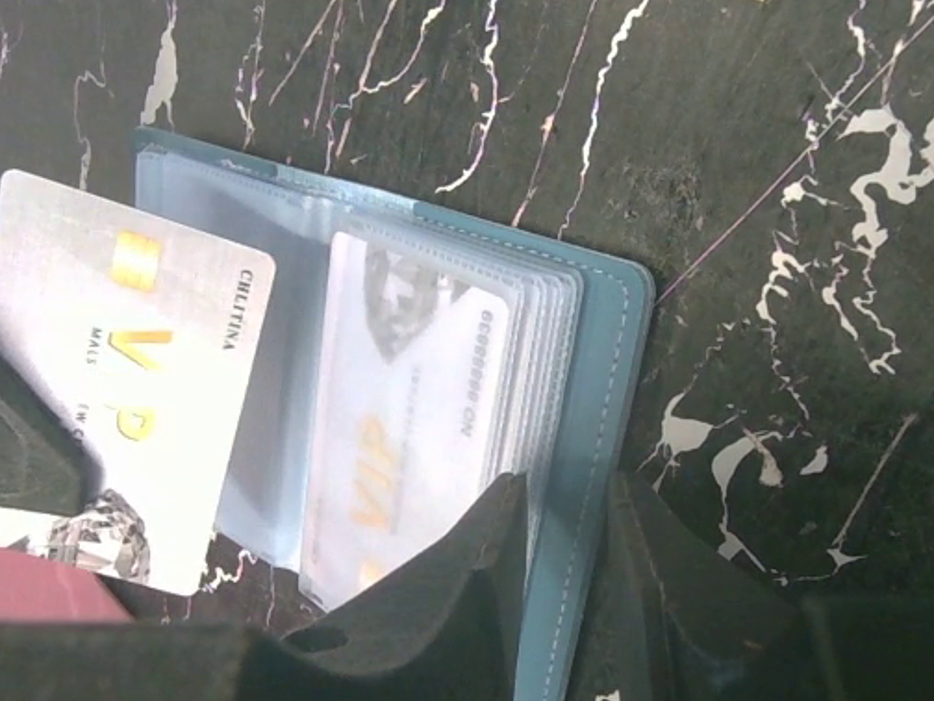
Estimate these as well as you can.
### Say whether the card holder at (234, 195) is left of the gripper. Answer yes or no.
yes

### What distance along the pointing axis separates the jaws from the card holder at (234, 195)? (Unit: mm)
76

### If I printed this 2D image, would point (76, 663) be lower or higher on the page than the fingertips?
lower

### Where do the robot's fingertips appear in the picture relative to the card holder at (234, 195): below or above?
below

